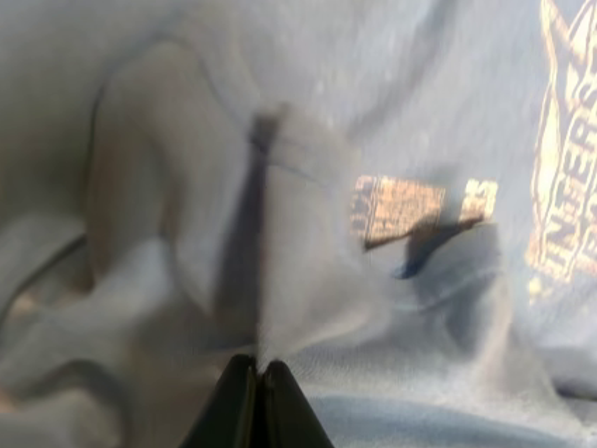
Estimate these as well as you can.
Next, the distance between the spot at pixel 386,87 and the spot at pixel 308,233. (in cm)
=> 5.3 cm.
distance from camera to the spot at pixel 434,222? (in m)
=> 0.162 m.
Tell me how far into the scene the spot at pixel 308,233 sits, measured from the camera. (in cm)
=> 14.3 cm.
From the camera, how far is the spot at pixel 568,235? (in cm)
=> 17.6 cm.
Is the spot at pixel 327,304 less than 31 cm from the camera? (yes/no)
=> Yes.
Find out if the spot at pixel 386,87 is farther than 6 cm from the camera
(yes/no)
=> Yes.
